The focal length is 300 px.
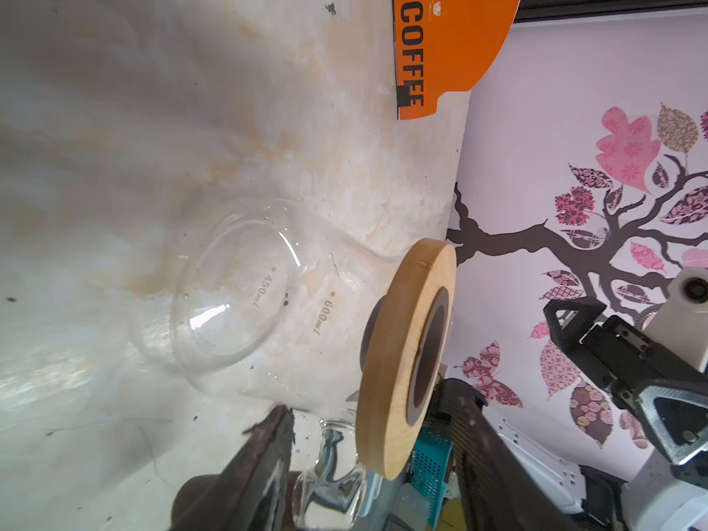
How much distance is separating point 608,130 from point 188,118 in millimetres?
821

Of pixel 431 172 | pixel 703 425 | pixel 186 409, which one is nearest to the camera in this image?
pixel 186 409

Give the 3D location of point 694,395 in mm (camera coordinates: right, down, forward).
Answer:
(254, 91, 210)

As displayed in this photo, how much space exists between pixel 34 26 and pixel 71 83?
0.050 ft

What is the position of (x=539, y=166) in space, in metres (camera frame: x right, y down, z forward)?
(0.450, -0.225, 0.682)

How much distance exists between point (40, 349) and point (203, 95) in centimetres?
11.7

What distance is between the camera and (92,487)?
14.4cm

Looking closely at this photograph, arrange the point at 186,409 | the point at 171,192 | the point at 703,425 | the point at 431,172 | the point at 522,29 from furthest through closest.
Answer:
the point at 522,29, the point at 431,172, the point at 703,425, the point at 186,409, the point at 171,192

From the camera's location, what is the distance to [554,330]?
0.315 m

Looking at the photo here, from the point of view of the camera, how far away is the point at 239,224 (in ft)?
0.594

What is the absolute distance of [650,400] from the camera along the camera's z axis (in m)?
0.213

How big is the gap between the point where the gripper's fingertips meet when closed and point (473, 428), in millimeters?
33

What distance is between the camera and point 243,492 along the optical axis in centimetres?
6.3

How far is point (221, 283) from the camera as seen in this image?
0.179 meters

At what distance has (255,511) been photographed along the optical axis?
2.94 inches

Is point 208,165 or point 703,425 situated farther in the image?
point 703,425

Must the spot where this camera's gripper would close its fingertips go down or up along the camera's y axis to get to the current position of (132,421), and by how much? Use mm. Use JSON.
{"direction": "down", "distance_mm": 23}

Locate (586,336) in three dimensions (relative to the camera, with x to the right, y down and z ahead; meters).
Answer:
(0.264, 0.075, 0.324)

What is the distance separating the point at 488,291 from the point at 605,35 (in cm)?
59.3

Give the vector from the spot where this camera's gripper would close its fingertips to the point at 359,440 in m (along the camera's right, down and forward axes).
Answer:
(-0.002, 0.009, 0.007)

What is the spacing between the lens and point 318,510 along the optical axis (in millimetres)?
130

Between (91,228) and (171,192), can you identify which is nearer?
(91,228)

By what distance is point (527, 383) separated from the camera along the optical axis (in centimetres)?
76.2

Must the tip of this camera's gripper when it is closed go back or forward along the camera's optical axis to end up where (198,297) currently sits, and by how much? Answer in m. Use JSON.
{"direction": "forward", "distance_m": 0.071}

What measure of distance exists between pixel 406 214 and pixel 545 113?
0.506 metres

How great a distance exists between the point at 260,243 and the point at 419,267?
124 mm

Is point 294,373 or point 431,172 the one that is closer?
point 294,373
